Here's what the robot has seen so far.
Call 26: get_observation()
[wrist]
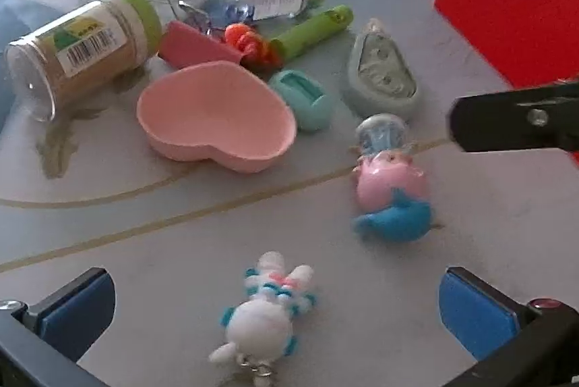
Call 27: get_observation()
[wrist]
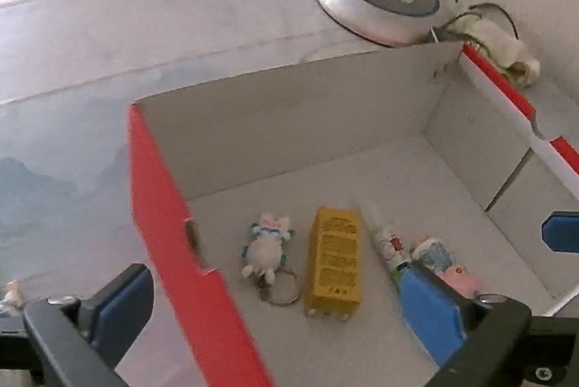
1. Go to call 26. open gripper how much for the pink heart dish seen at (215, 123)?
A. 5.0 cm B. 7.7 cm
B
